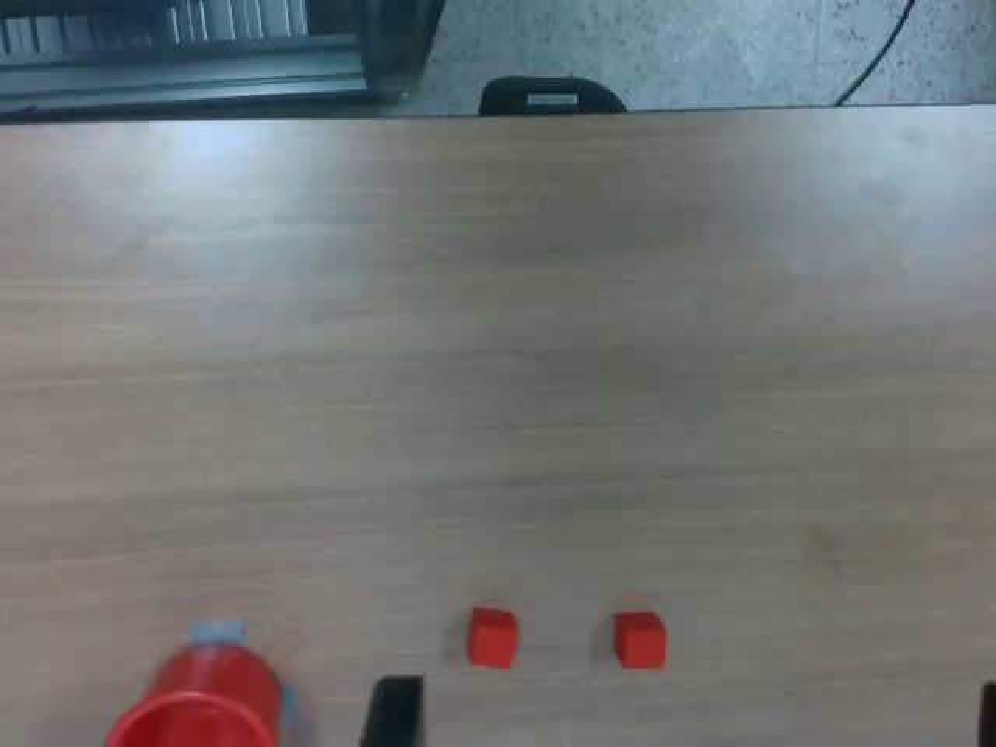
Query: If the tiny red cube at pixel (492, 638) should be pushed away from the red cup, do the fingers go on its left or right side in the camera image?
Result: left
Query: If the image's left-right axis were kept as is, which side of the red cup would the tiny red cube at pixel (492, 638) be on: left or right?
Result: right
